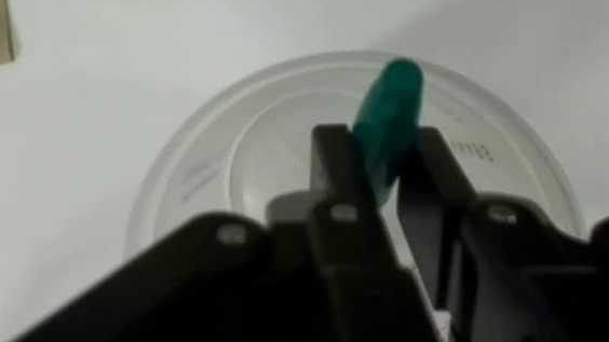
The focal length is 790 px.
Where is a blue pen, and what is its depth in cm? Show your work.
Position in the image: (390, 109)
Endpoints: (357, 114), (414, 143)
Size in pixels = √((414 - 357)² + (143 - 114)²) = 64 px
Actual size ≈ 1.3 cm
Distance = focal length × actual size / size in pixels = 790 × 1.3 / 64 = 16.0 cm
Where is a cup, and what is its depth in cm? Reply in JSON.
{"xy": [183, 177], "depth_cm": 26.4}
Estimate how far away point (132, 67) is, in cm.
26.8
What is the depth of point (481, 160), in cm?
25.1
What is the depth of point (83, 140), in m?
0.27
